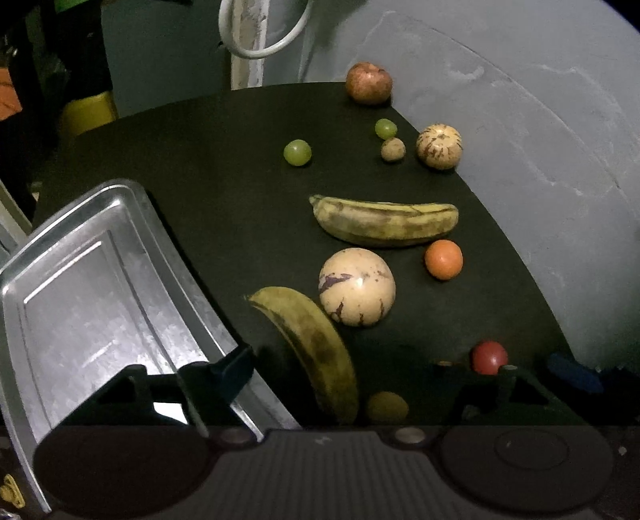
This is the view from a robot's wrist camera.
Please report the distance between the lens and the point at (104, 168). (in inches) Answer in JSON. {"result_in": 9.5}
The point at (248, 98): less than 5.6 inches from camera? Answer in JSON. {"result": false}
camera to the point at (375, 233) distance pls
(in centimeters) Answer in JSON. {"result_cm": 22.7}
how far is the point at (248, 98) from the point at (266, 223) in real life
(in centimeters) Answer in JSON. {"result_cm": 22.0}
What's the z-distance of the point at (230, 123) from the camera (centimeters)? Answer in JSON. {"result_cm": 30.1}
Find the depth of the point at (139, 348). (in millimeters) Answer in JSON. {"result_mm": 175}
